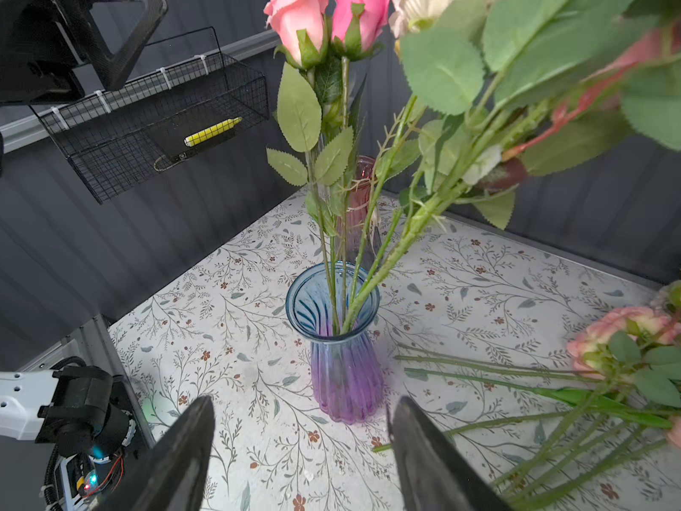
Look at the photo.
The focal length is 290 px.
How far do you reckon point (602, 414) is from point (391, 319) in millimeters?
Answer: 280
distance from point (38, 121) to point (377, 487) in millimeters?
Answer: 736
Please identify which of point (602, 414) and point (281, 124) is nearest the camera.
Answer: point (281, 124)
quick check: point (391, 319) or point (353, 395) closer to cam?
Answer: point (353, 395)
